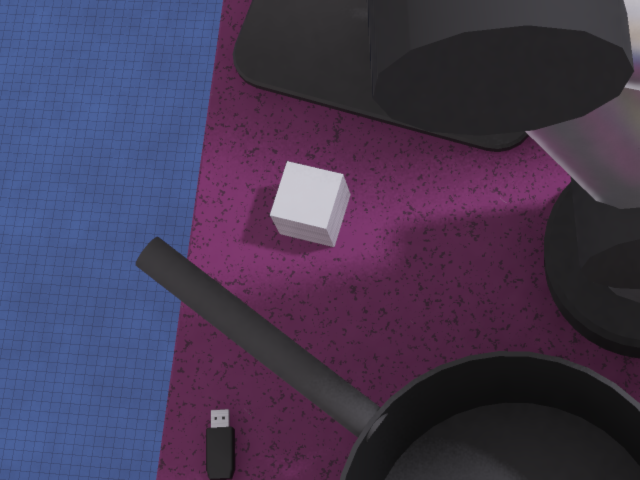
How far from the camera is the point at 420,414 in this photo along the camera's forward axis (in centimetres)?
94.7

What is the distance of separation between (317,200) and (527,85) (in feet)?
1.38

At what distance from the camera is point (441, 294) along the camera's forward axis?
3.351 feet

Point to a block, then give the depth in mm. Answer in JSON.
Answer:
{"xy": [310, 204], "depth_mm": 1013}

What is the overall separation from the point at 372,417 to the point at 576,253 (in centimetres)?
18.9

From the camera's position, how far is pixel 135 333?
1.76m

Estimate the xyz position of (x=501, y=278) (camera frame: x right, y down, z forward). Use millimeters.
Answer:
(120, 25, 1019)

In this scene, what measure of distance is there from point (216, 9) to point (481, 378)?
3.408 ft

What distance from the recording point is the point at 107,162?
1830mm

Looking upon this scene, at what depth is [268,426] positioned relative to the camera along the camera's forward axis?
1010mm

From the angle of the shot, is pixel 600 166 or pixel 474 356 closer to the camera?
pixel 600 166

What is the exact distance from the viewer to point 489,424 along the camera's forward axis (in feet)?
3.23

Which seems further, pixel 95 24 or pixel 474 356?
pixel 95 24

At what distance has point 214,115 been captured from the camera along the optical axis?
108.7 centimetres

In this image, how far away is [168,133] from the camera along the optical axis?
1830 mm

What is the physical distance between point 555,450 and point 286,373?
19.5 cm

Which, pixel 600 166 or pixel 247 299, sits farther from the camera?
pixel 247 299

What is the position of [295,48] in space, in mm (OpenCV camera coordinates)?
(-17, -135, 1083)
